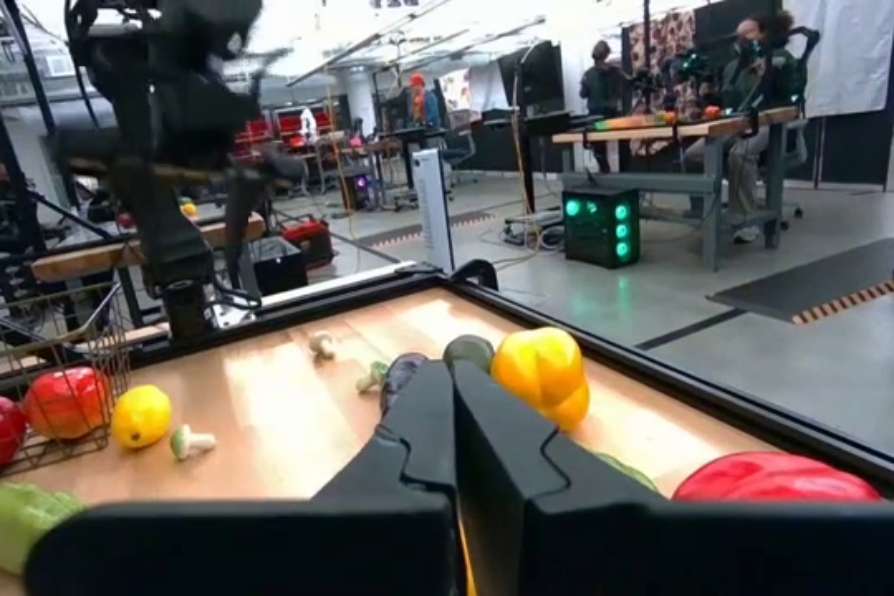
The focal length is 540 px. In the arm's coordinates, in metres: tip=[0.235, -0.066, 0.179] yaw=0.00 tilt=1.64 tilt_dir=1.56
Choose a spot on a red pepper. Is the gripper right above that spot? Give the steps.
Red pepper: pixel (745, 477)
Spot straight below the gripper: below the image
Error right in the image ≈ 0.147 m
Error up in the image ≈ 0.131 m
Image right, in the arm's axes = (cos(yaw), sin(yaw)) = (cos(0.00), sin(0.00)) = (1.000, 0.000)
Image up, in the arm's axes = (-sin(yaw), cos(yaw)) = (0.000, 1.000)
Move = error right × image right + error up × image up = 0.147 × (1.000, 0.000) + 0.131 × (0.000, 1.000) = (0.147, 0.131) m
Goal = tip + move = (0.235, -0.066) + (0.147, 0.131) = (0.382, 0.065) m
Distance to move = √(0.147² + 0.131²) = 0.197 m
Lined up (within 0.02 m)? 0.197 ≥ 0.02, so no
